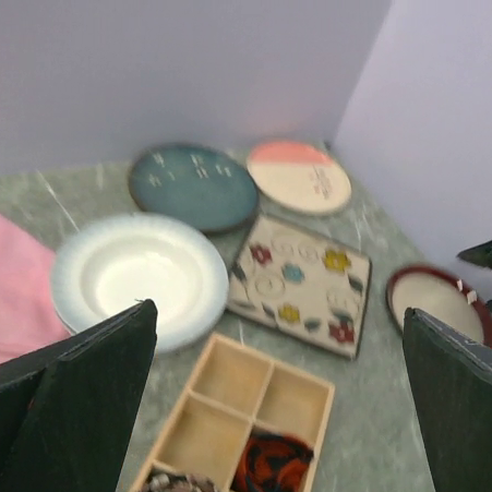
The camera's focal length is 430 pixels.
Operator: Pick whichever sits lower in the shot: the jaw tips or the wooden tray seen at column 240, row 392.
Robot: The wooden tray seen at column 240, row 392.
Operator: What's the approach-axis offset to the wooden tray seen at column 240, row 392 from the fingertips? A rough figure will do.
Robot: 5 inches.
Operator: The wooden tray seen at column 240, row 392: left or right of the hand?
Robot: Left.
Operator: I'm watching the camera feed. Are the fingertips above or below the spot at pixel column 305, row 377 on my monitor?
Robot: Above.
